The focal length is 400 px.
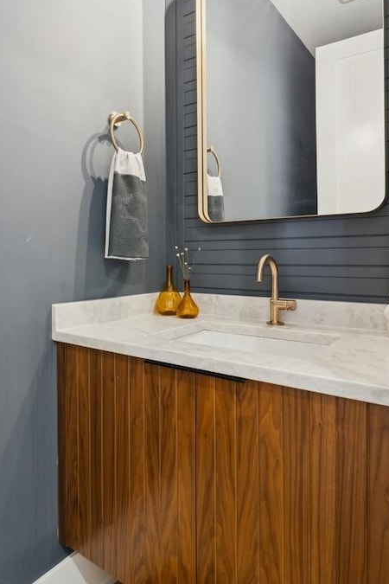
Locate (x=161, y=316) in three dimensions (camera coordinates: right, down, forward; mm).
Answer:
(-137, 93, 1621)

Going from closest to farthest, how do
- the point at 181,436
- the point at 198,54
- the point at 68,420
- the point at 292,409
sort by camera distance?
1. the point at 292,409
2. the point at 181,436
3. the point at 68,420
4. the point at 198,54

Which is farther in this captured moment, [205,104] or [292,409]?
[205,104]

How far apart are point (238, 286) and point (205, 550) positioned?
88 centimetres

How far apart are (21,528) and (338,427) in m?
0.99

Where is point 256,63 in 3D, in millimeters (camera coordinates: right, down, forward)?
(233, -867, 1497)

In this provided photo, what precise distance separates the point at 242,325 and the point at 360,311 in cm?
38

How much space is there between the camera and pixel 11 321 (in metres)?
1.15

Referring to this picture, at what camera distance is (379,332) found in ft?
4.23

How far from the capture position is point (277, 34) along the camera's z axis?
1.43 metres

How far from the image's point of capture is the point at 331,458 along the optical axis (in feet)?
2.62

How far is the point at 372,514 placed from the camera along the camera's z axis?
76cm

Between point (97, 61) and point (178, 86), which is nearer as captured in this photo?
point (97, 61)

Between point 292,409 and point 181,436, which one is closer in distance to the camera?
point 292,409

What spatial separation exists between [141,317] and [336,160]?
894 mm

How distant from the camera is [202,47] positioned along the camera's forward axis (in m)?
1.61

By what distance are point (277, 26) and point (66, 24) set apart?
2.45 ft

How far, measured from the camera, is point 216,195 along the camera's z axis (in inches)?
64.3

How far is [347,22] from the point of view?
4.14ft

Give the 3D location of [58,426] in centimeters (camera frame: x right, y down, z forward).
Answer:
(-45, 44, 132)

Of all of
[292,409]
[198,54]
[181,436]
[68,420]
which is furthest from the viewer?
[198,54]

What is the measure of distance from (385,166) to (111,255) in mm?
917

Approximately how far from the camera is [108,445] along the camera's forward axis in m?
1.19
